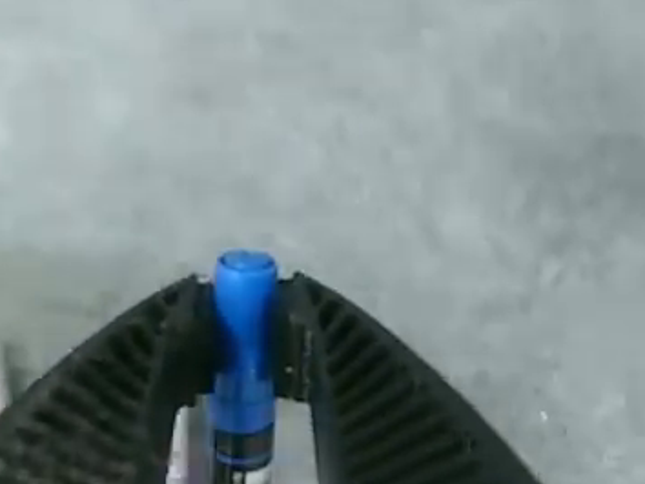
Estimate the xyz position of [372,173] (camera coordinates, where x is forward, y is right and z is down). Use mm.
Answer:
(240, 15, -20)

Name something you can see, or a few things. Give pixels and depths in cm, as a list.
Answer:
- blue cap (241,377): 13.6 cm

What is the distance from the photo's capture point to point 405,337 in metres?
0.242

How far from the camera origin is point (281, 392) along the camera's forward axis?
13.8 centimetres

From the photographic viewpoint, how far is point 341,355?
0.117 metres

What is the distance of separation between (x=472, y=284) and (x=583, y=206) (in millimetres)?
38

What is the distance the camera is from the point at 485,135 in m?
0.237

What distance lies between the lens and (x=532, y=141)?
9.31 inches

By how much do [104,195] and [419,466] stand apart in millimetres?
173

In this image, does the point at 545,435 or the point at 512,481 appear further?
the point at 545,435

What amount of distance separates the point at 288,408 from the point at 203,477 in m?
0.033

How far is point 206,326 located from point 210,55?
130 mm

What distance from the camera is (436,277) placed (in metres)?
0.240

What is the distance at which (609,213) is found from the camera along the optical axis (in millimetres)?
236

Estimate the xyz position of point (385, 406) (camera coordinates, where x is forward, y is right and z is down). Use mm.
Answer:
(107, 8, 21)

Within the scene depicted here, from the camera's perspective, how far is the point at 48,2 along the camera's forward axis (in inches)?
9.64

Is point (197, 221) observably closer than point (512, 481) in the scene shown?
No

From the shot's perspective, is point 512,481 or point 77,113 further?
point 77,113
